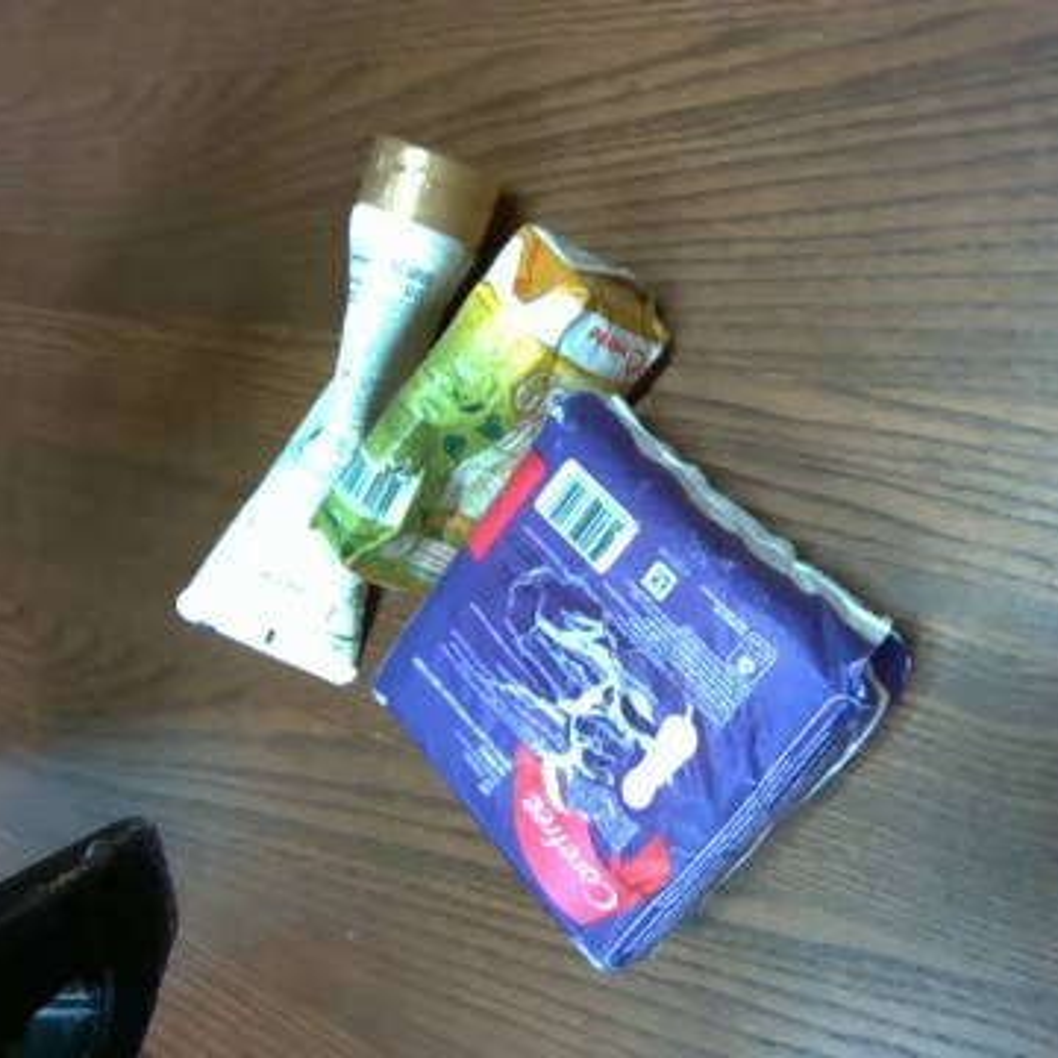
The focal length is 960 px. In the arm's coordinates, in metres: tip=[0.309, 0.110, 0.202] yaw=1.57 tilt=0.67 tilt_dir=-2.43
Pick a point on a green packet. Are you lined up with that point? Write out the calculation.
Green packet: pixel (553, 333)
Spot straight below the gripper: (956, 681)
Offset right in the image ~ -0.112 m
Offset up in the image ~ 0.106 m
Image right, in the arm's axes = (cos(yaw), sin(yaw)) = (cos(1.57), sin(1.57)) = (0.001, 1.000)
Image up, in the arm's axes = (-sin(yaw), cos(yaw)) = (-1.000, 0.001)
Move = offset right * image right + offset up * image up = -0.112 * (0.001, 1.000) + 0.106 * (-1.000, 0.001) = (-0.106, -0.112) m
Target = tip + move = (0.309, 0.110) + (-0.106, -0.112) = (0.203, -0.002) m
Distance to move = sqrt((-0.106)**2 + (-0.112)**2) = 0.154 m
Lined up (within 0.02 m)? 0.154 >= 0.02, so no
